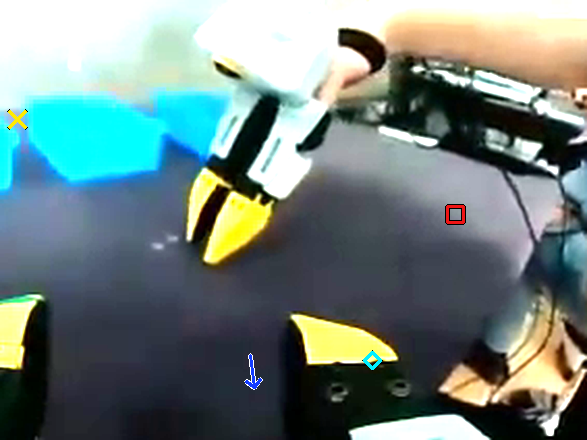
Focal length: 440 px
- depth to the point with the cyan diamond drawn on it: 9.8 cm
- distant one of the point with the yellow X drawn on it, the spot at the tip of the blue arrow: the point with the yellow X drawn on it
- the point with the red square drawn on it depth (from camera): 49.3 cm
